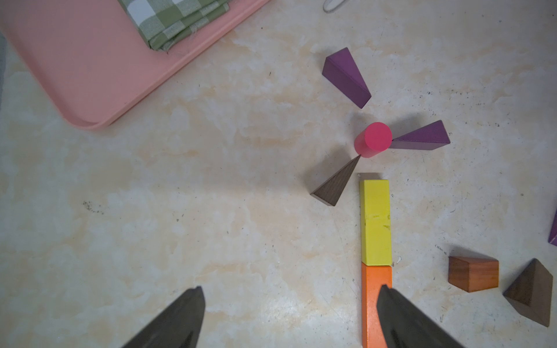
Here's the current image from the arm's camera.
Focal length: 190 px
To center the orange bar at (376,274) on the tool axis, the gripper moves 10 cm right and 9 cm down.
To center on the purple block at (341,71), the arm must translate right.
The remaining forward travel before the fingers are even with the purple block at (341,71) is 18 cm.
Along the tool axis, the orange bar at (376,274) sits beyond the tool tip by 9 cm.
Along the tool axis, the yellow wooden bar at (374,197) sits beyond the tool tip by 12 cm.
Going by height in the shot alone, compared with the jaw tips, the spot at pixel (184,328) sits lower.
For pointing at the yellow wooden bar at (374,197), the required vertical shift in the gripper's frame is down.
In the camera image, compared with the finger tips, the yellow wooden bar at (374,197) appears higher.
